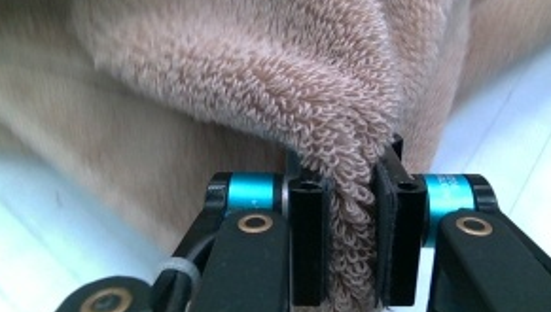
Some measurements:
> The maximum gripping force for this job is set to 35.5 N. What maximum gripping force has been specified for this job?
35.5 N
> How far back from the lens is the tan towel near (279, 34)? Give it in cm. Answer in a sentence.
The camera is 9.7 cm from the tan towel near (279, 34).
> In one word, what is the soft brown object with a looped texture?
Towel
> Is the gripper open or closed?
Closed on the fabric
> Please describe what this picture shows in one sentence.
A black robotic gripper with bright blue cylindrical parts is pinching a brown, looped-pile fabric above a pale surface.
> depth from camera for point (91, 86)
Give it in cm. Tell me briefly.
Maybe 12.7 cm.
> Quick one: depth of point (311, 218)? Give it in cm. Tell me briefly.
Close to 8.1 cm.
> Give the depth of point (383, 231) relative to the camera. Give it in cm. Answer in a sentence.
Its depth is about 8.3 cm.
